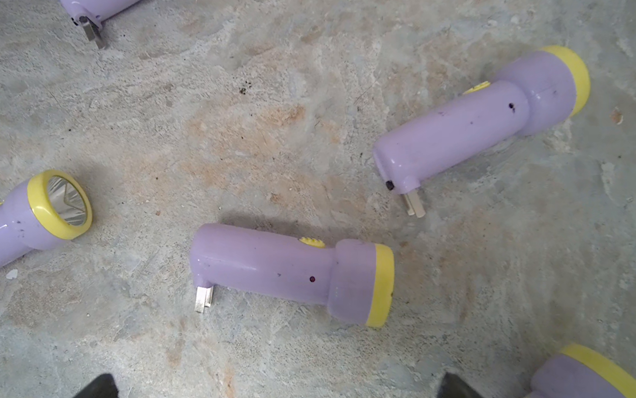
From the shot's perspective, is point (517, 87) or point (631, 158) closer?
point (517, 87)

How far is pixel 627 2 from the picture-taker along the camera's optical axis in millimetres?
281

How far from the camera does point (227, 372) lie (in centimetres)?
21.2

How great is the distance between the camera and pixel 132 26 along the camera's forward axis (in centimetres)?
26.1

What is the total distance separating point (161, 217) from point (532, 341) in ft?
0.861

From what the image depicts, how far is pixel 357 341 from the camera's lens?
0.221 meters

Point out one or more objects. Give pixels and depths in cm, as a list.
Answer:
- table (275, 96): 25.4 cm
- lilac flashlight (290, 271): 19.1 cm

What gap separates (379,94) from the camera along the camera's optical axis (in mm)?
257

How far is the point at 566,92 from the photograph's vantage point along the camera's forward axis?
215 millimetres

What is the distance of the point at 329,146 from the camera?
24.7cm

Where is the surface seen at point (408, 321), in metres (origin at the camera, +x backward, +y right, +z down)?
(-0.225, 0.058, 0.076)

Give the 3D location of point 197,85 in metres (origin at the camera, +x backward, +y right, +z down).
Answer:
(-0.253, -0.099, -0.086)

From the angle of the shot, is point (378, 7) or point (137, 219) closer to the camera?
point (137, 219)

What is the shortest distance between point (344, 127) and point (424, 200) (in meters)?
0.076

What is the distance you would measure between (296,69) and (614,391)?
0.258 m

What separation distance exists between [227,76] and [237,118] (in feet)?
0.118

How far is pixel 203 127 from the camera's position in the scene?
246mm
